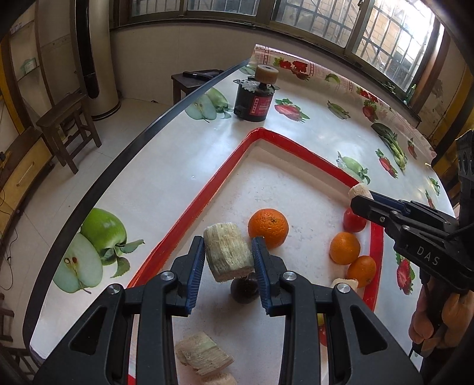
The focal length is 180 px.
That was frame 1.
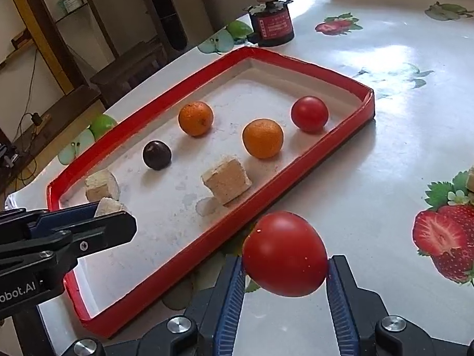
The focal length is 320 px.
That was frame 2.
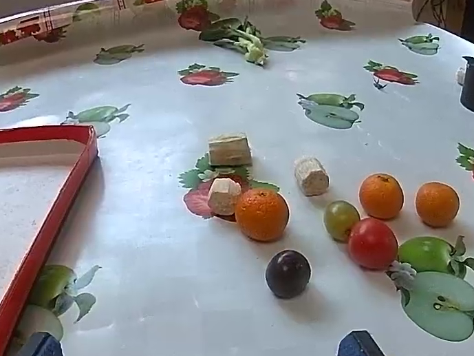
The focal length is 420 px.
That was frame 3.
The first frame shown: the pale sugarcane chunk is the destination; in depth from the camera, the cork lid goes closer
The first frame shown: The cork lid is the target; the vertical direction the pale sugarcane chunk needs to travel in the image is up.
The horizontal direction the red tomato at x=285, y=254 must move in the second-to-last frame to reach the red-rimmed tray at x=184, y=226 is left.
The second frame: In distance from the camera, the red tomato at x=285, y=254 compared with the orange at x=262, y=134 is closer.
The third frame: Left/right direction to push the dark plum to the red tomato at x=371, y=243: right.
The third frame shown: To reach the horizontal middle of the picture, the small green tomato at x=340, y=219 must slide left.
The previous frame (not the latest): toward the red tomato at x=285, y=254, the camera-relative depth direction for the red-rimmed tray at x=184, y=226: closer
